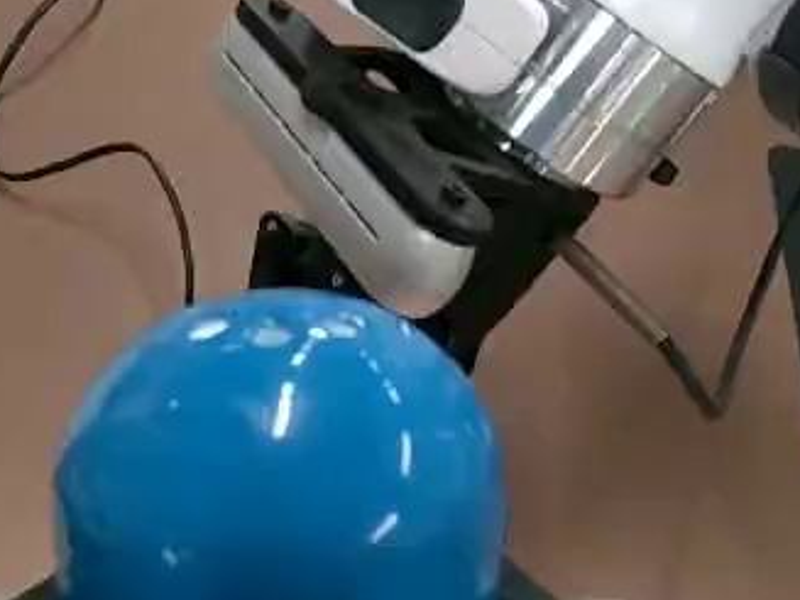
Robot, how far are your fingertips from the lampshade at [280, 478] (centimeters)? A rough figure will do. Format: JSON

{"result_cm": 5}

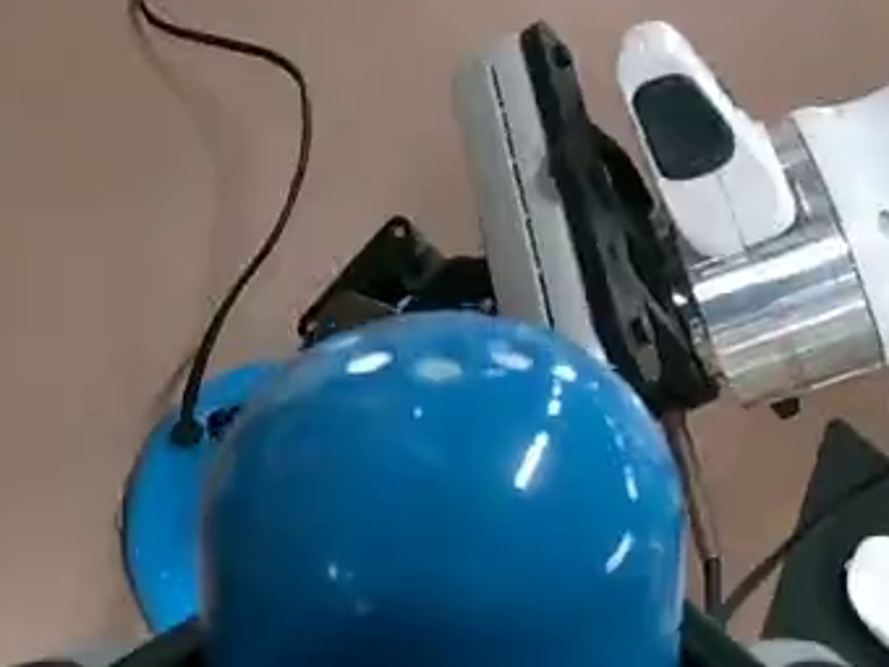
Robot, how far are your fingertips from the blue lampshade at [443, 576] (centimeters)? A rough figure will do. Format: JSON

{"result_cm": 5}

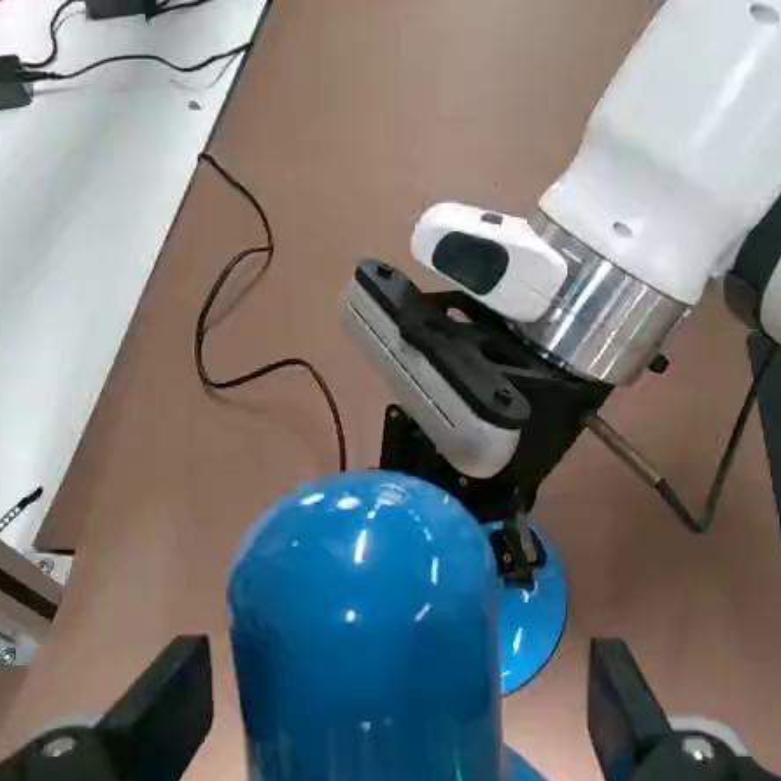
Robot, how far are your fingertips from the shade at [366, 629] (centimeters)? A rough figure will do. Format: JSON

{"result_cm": 4}

